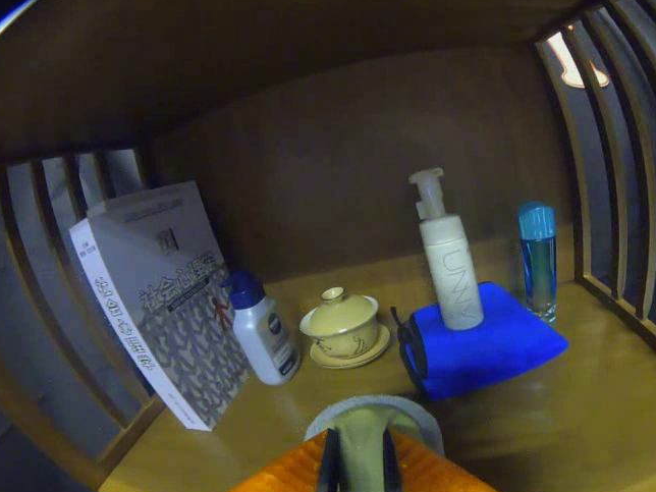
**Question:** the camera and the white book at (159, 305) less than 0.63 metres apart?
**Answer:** yes

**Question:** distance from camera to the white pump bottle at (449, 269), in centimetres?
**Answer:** approximately 29.8 centimetres

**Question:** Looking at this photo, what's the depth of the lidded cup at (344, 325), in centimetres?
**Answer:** approximately 29.4 centimetres

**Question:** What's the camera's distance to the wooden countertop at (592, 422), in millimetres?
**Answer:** approximately 145 millimetres

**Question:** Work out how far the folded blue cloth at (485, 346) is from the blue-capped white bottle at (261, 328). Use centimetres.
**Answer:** approximately 20.7 centimetres

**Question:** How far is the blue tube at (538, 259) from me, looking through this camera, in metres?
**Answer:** approximately 0.265 metres

